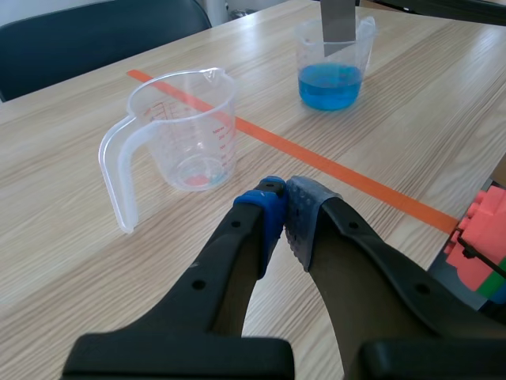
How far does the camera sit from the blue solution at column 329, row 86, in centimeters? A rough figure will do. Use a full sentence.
In this image, the depth of the blue solution at column 329, row 86 is roughly 36 centimeters.

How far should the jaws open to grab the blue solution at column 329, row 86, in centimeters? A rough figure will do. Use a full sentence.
For the blue solution at column 329, row 86, the width is 7 centimeters.

